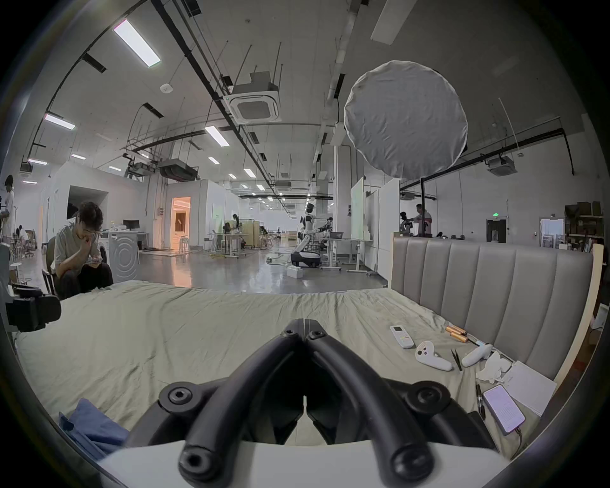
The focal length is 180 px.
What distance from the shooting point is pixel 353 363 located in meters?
0.06

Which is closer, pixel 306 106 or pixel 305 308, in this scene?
pixel 305 308

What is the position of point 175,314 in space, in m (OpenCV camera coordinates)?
(-0.577, 0.310, 0.629)

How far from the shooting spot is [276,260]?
508.8cm

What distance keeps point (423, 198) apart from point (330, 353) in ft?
5.37

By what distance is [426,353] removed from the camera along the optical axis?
38.2cm

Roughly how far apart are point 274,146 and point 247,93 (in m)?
4.75

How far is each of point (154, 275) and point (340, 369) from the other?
170.94 inches

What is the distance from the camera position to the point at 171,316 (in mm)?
601

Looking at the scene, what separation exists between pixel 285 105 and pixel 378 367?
6.52m

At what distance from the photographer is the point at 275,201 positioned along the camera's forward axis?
7426 mm

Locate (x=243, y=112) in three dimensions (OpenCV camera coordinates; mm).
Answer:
(-1245, -2641, 2856)

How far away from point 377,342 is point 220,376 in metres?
0.49

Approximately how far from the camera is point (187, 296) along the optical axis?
2.820 ft

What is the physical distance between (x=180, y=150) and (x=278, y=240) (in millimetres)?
5537

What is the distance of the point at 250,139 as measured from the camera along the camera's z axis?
252.12 inches

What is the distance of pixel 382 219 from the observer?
3.21m

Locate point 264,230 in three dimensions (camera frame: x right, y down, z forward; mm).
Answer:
(-1633, -553, 7092)

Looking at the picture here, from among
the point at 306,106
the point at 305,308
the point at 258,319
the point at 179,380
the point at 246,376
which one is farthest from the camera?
the point at 306,106

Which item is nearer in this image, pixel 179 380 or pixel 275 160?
pixel 179 380

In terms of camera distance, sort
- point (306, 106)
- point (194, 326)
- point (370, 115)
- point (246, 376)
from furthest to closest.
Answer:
point (306, 106) > point (370, 115) > point (194, 326) > point (246, 376)

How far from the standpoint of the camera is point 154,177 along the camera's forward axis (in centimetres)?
544.9
